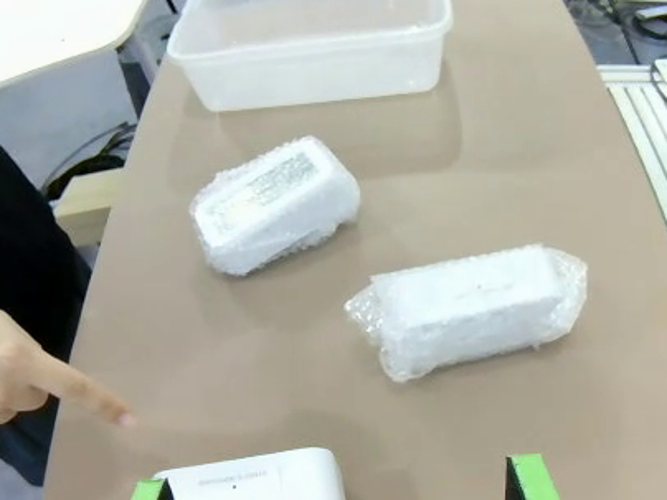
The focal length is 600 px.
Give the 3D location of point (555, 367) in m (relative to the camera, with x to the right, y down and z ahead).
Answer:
(0.185, 0.095, 0.470)

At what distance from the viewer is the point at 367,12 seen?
79.5 centimetres

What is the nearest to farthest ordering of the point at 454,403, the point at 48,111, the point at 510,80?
1. the point at 454,403
2. the point at 510,80
3. the point at 48,111

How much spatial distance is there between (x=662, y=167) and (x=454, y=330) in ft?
1.721

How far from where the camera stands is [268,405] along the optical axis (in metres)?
0.489

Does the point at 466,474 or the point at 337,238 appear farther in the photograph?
the point at 337,238

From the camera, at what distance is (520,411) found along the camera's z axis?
452 mm

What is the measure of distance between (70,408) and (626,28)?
8.268 feet

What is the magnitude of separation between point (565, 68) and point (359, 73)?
268 millimetres

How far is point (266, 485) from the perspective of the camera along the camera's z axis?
1.227 feet

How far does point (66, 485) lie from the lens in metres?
0.466

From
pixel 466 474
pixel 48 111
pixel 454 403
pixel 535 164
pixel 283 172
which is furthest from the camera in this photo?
pixel 48 111

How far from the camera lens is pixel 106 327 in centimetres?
56.4

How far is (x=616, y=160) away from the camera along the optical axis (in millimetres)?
599

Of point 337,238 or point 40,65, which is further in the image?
point 40,65

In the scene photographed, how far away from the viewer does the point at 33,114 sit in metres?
2.478

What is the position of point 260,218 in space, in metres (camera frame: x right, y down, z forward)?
(-0.066, -0.029, 0.537)

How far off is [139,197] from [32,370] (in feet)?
1.212

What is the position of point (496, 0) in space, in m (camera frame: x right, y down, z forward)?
(0.238, -0.374, 0.820)

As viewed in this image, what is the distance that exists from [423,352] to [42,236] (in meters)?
0.495

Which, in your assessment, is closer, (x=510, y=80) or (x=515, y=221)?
(x=515, y=221)

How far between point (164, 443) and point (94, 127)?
2125 mm

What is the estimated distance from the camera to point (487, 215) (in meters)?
0.578
